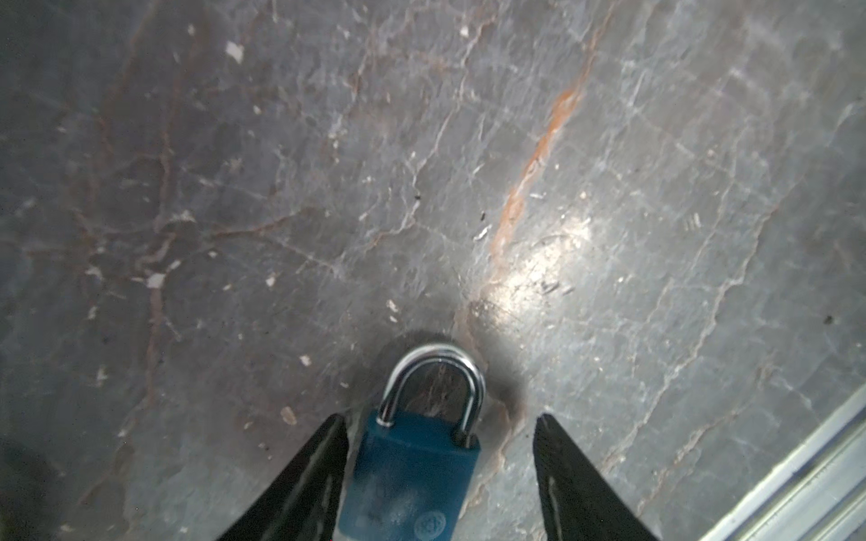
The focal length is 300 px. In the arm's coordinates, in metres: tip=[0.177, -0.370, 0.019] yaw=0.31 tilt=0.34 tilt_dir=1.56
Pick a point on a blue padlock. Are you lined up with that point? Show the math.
Blue padlock: at (412, 472)
Where the gripper would land: (436, 435)
Gap right in the image: about -0.008 m
Gap up in the image: about -0.008 m
Image right, in the arm's axes = (cos(yaw), sin(yaw)) = (cos(0.31), sin(0.31)) = (0.952, 0.305)
Image up, in the arm's axes = (-sin(yaw), cos(yaw)) = (-0.305, 0.952)
Move = gap right * image right + gap up * image up = -0.008 * (0.952, 0.305) + (-0.008) * (-0.305, 0.952) = (-0.005, -0.010) m
Target = tip + move = (0.177, -0.370) + (-0.005, -0.010) = (0.172, -0.380) m
Distance to move = sqrt((-0.005)^2 + (-0.010)^2) = 0.011 m
Lined up (within 0.02 m)? 0.011 < 0.02, so yes
